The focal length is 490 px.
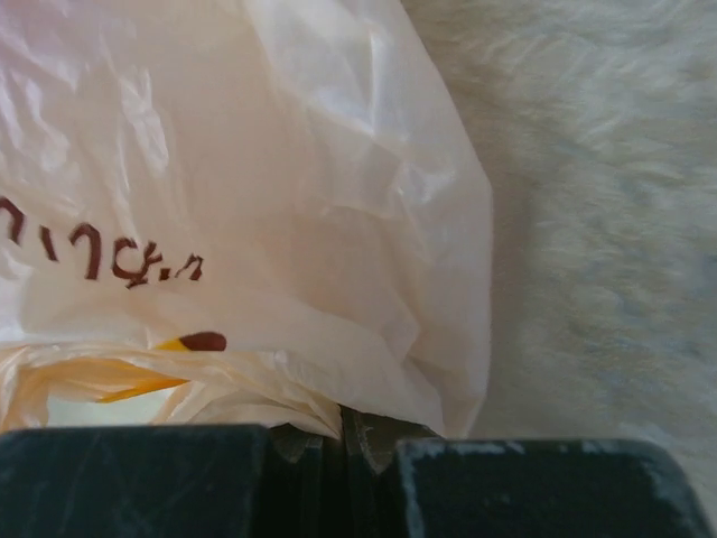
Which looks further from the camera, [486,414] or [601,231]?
[486,414]

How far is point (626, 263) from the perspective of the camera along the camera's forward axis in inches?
3.87

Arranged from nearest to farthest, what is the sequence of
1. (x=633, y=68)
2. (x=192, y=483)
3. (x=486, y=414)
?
(x=192, y=483) < (x=633, y=68) < (x=486, y=414)

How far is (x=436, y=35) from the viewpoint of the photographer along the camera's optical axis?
0.101 meters

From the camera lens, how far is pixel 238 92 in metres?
0.118

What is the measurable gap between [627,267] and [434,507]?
0.278ft

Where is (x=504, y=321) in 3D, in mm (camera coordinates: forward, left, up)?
(117, -35, -13)

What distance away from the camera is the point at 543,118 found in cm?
9.6

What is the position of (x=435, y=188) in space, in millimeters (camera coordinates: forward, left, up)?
(101, -16, 16)

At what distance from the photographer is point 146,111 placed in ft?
0.403

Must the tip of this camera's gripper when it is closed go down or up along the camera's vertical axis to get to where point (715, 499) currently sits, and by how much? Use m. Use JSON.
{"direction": "down", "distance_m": 0.022}

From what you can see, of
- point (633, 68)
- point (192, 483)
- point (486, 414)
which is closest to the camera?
point (192, 483)

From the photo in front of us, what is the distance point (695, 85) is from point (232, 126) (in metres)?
0.096

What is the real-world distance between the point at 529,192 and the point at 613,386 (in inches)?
1.87

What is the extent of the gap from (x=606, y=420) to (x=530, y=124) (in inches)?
2.74

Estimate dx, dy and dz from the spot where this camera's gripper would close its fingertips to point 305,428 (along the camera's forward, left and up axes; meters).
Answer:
(-0.061, 0.003, 0.000)

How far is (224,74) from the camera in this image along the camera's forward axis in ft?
0.387

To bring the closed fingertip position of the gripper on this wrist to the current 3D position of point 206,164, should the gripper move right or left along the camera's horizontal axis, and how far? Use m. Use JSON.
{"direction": "left", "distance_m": 0.032}

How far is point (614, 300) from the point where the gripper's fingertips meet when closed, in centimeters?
7.8

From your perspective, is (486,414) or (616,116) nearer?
(616,116)

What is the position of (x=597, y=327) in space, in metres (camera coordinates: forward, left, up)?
(0.106, -0.052, -0.013)

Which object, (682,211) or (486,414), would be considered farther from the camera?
(486,414)

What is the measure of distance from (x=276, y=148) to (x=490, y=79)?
5.1cm

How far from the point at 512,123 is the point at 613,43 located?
2.2cm

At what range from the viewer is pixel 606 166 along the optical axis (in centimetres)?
9.4

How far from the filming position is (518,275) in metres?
0.111

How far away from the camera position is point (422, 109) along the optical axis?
3.94 inches
